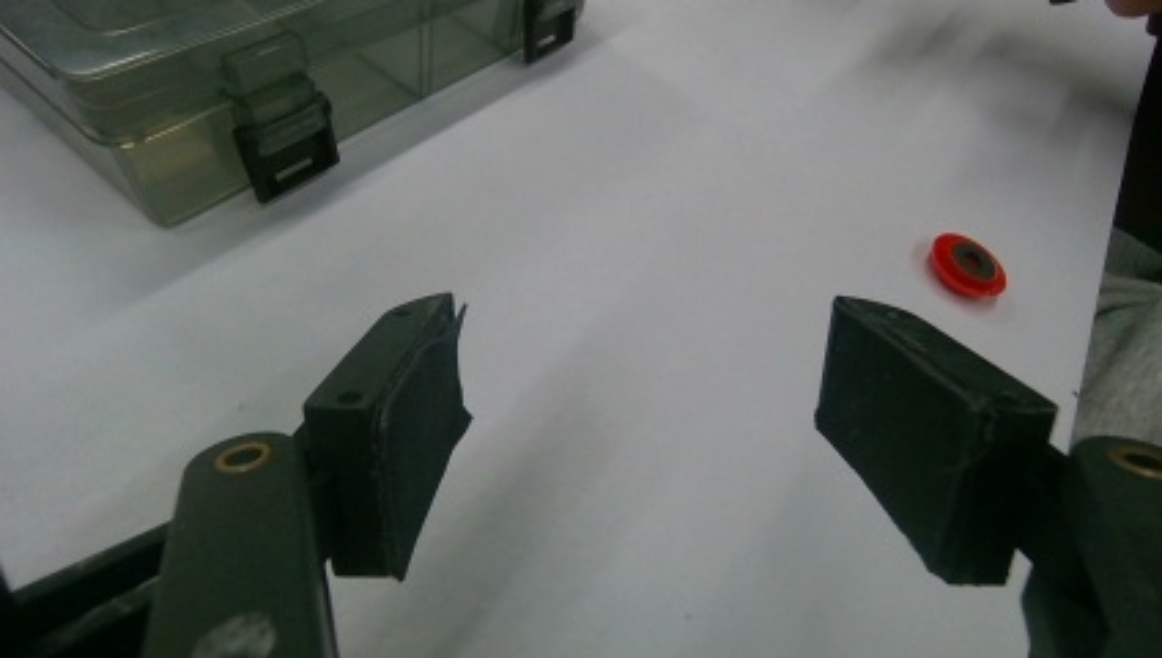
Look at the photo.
Suppose a depth sensor's output is colored so far things are bright and near things are dark. Which of the lid or the red disc shows up darker?
A. the red disc
B. the lid
B
For a person standing where the camera is and facing the same way, which hand, right or left, is farther from the latch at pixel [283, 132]?
A. right
B. left
A
If the photo is revealed on screen with an upward wipe, which of the red disc or the latch shows up first?
A. the red disc
B. the latch
A
In standard pixel coordinates, does the red disc have a larger x-coordinate than the latch?
A. yes
B. no
A
If the lid is handed over to where the red disc sits, which way does it travel in the image, right or left?
A. left
B. right
B
